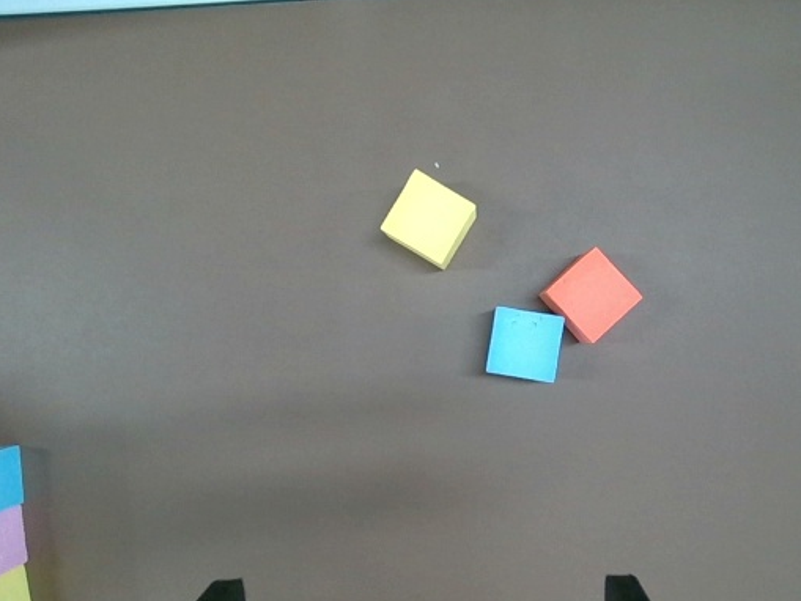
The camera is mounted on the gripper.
Question: Find the distance between the light blue block seen at x=523, y=351 and the camera. (in mm)
Answer: about 534 millimeters

Question: Determine the physical width of the yellow cube seen at x=428, y=221. (in mm)
Answer: about 65 millimeters

Question: Exceeds 140 millimeters in width: the light blue block seen at x=523, y=351? Write 1 for yes and 0 for no.
Answer: 0

Question: What's the distance from my viewpoint to the orange cube seen at x=594, y=296? (in mm)
Answer: about 528 millimeters

